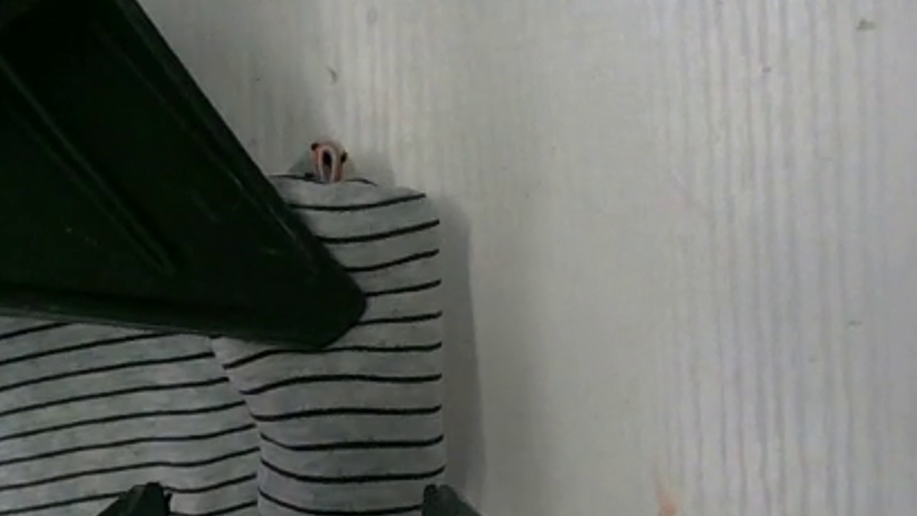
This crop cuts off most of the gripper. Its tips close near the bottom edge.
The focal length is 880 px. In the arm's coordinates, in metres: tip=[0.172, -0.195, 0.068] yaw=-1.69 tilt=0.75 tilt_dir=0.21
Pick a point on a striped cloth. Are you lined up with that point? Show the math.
Striped cloth: at (294, 463)
Where the gripper would land if it went straight down: (348, 448)
Error right in the picture ≈ -0.012 m
Error up in the picture ≈ -0.003 m
Picture right, in the arm's axes = (cos(yaw), sin(yaw)) = (cos(-1.69), sin(-1.69)) = (-0.119, -0.993)
Picture up, in the arm's axes = (-sin(yaw), cos(yaw)) = (0.993, -0.119)
Move = error right · picture right + error up · picture up = -0.012 · (-0.119, -0.993) + (-0.003) · (0.993, -0.119) = (-0.002, 0.012) m
New position = tip + move = (0.172, -0.195) + (-0.002, 0.012) = (0.170, -0.183) m
Distance to move = √((-0.002)² + 0.012²) = 0.012 m
Lined up (within 0.02 m)? 0.012 < 0.02, so yes
